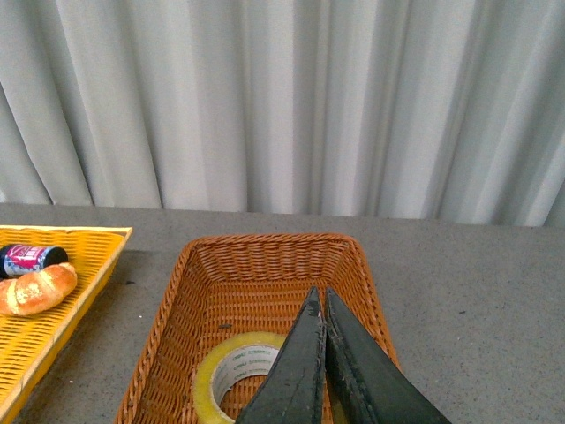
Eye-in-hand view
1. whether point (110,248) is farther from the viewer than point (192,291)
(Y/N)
Y
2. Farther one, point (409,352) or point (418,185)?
point (418,185)
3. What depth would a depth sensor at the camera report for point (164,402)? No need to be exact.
33 cm
